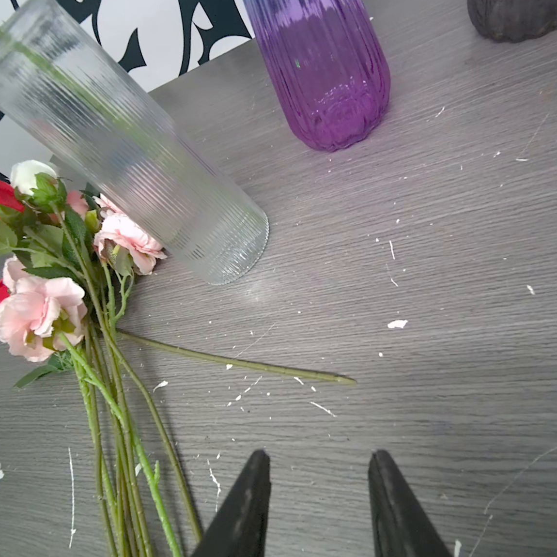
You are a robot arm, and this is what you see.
In this shot, the vertical image direction of the dark vase at pixel (511, 13) with respect to the pink bloom at pixel (43, 307) is up.
Best lateral move for the gripper to clear the pink bloom at pixel (43, 307): right.
In image terms, the vertical direction the stem at pixel (308, 374) must move to reach the dark vase at pixel (511, 13) is up.
Carrying the dark vase at pixel (511, 13) to the stem at pixel (308, 374) means a horizontal move to the left in the frame.
